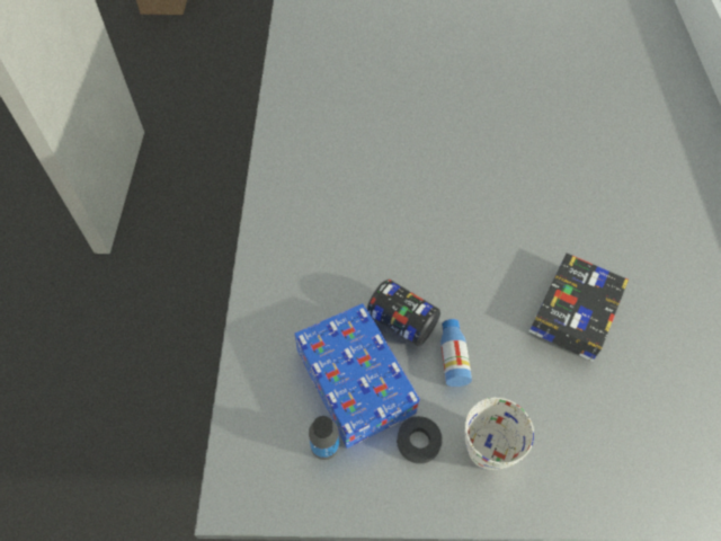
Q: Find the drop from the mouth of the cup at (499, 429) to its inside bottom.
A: 8.5 cm
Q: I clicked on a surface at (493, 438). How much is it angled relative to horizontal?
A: 0 degrees
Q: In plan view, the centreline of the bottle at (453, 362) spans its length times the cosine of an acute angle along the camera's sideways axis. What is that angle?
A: 87 degrees
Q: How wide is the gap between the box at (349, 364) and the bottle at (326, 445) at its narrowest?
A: 0.6 cm
